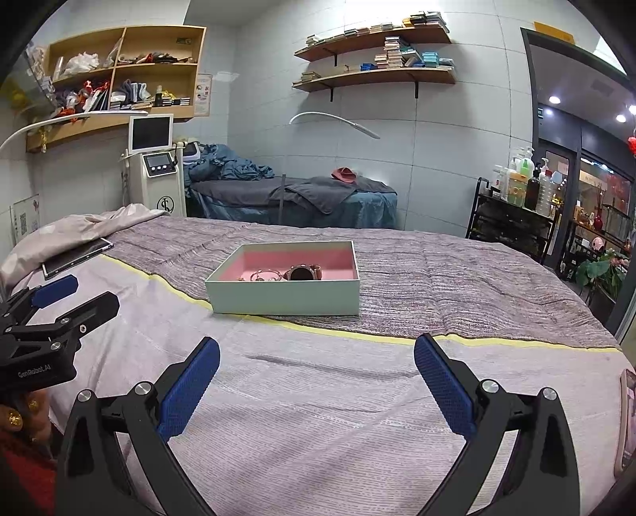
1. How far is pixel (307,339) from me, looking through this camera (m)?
Looks like 0.257 m.
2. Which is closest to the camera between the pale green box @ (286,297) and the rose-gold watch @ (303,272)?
The pale green box, by the look of it.
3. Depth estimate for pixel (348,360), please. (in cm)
I'd say 22.2 cm.
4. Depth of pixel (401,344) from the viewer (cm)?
23.9 cm.
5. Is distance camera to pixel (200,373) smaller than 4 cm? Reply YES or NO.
NO
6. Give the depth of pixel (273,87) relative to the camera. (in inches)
That's 73.4 in.
